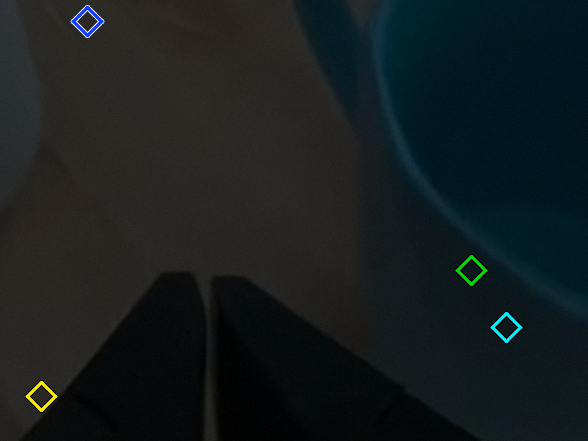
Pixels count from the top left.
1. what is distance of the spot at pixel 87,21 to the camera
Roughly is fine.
11 inches from the camera.
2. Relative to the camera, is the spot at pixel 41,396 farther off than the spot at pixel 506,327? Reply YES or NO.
YES
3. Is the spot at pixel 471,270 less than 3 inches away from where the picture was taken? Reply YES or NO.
NO
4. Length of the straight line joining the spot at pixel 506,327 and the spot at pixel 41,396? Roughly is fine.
I'd say 5 inches.
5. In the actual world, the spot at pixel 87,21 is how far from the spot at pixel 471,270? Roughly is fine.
I get 7 inches.
